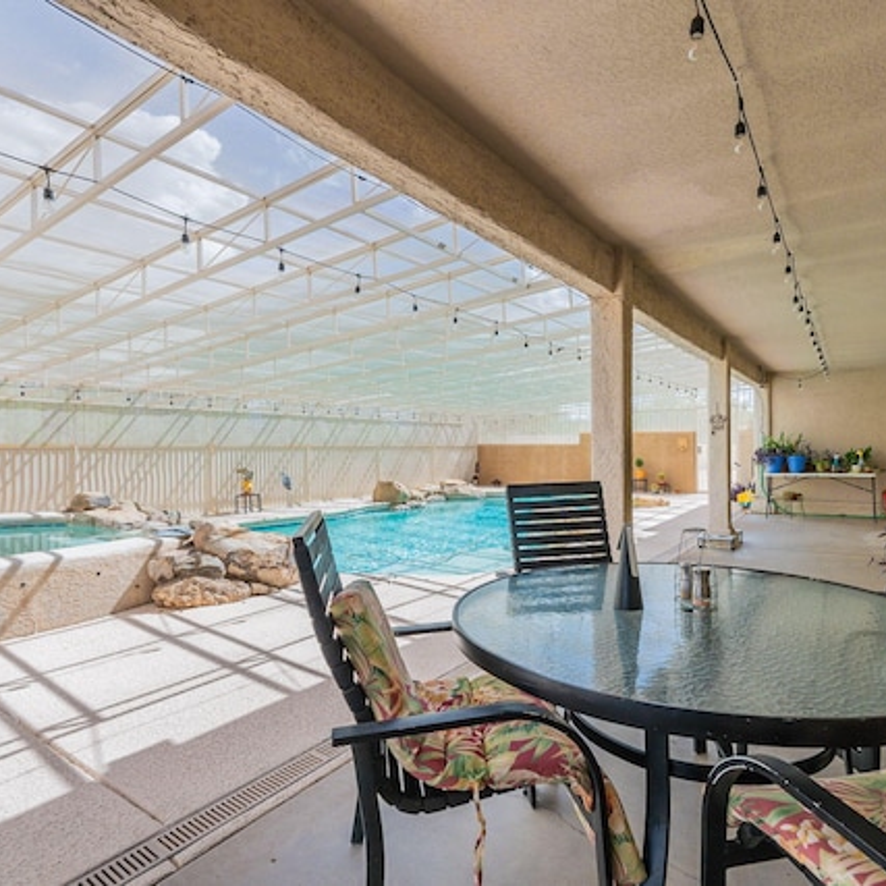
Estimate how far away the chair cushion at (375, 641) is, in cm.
130.4
